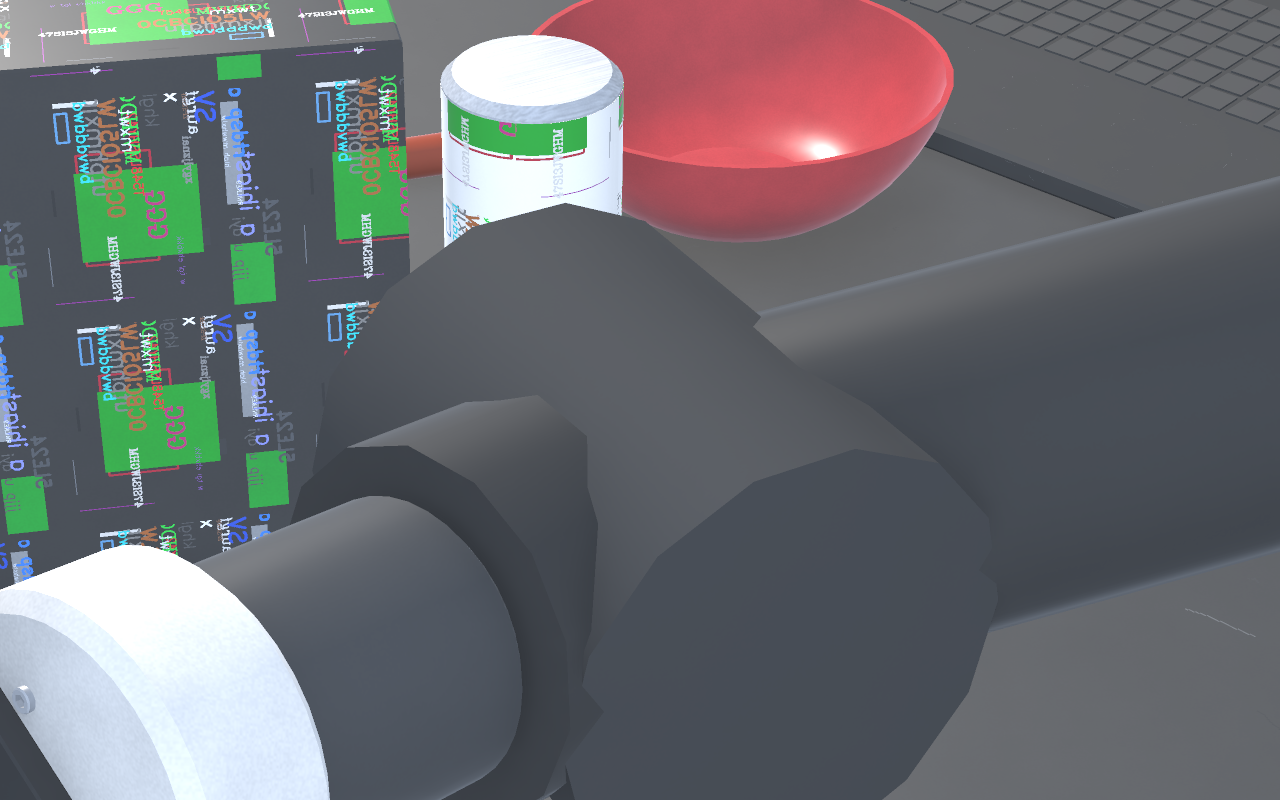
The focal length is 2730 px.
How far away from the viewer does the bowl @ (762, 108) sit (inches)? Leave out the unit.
47.3
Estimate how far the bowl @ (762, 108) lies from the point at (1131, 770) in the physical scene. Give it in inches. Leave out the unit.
17.2
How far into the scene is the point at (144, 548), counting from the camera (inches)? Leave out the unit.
19.4
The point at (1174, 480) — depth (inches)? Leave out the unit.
22.6
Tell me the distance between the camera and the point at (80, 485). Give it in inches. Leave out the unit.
34.1
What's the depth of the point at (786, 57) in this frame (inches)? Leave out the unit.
47.4
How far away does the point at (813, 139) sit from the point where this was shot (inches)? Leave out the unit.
46.8
